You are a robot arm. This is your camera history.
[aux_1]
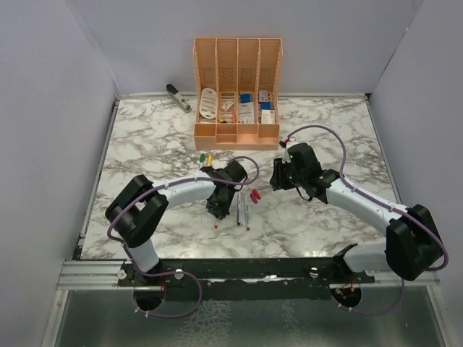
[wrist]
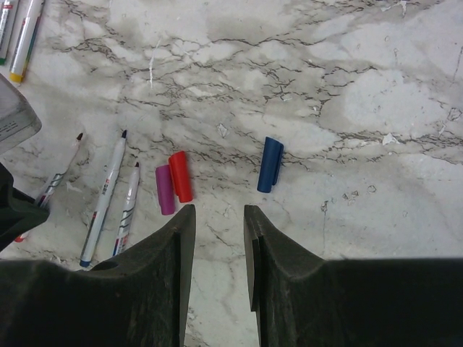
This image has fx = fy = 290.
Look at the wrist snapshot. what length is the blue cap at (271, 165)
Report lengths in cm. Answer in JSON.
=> {"value_cm": 4.0}
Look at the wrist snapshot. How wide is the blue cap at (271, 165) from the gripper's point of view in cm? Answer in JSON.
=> {"value_cm": 1.4}
